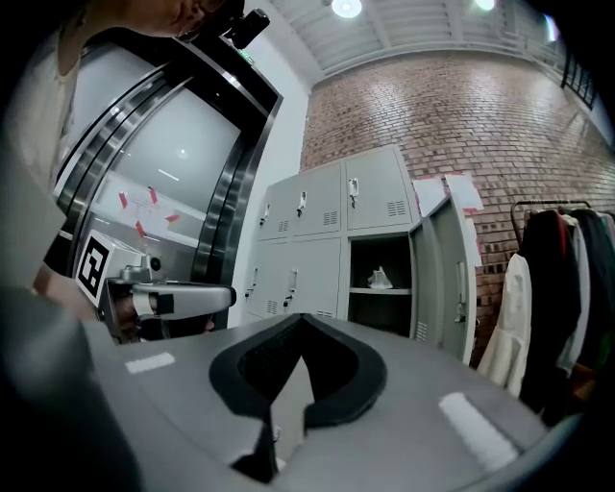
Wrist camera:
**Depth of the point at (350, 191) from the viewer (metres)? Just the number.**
0.659

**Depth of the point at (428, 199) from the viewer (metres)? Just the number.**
0.791

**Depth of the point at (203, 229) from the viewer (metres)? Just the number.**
0.834

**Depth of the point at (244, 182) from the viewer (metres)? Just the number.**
0.905

